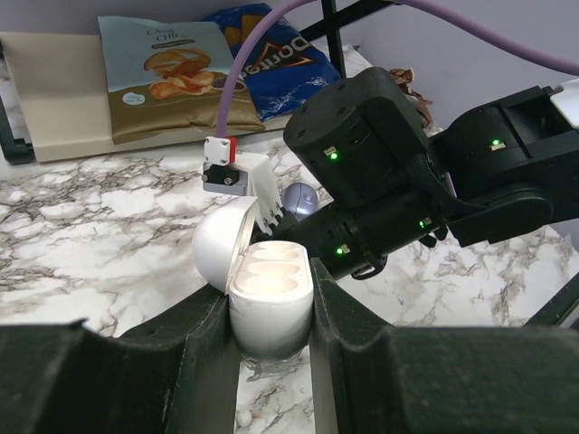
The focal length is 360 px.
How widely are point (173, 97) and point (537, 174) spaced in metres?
0.428

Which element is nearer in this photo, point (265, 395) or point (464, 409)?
point (464, 409)

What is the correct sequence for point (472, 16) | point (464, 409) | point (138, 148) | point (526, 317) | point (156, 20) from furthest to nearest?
1. point (472, 16)
2. point (156, 20)
3. point (526, 317)
4. point (138, 148)
5. point (464, 409)

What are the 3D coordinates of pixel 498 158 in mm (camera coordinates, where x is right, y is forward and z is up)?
(118, 201, 36)

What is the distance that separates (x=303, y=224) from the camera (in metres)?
0.273

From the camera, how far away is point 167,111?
45.3 centimetres

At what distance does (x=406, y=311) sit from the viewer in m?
0.428

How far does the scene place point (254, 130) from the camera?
1.613 ft

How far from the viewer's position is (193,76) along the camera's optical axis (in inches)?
19.51

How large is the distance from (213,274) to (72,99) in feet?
1.519

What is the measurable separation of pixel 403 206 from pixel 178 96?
0.364 metres

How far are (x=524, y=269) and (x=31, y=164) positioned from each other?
27.09 inches

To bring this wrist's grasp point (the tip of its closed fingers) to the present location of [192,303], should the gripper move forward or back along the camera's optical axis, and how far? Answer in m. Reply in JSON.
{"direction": "back", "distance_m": 0.055}

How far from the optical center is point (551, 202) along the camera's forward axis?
0.630 ft

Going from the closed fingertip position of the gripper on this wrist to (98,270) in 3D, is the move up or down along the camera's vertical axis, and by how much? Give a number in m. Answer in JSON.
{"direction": "down", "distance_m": 0.030}

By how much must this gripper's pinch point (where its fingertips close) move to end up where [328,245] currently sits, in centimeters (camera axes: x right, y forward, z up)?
(3.3, 10.6, 0.1)

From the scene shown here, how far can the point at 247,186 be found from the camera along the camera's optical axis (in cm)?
26.7

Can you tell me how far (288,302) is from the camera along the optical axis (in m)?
0.090

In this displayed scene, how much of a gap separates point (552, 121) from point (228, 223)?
20.6 centimetres

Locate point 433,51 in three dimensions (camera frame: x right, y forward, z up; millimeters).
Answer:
(319, 789, 383)

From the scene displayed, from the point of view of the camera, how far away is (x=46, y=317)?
0.306 meters

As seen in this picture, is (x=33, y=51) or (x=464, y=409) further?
(x=33, y=51)

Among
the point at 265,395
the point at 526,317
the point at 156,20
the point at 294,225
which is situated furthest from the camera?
the point at 156,20

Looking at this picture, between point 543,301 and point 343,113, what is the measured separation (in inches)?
19.57

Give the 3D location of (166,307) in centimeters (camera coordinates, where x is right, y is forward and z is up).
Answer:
(-12.2, 34.3, -8.4)

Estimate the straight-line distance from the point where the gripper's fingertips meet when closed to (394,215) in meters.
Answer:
0.117

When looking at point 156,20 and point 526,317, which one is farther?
point 156,20
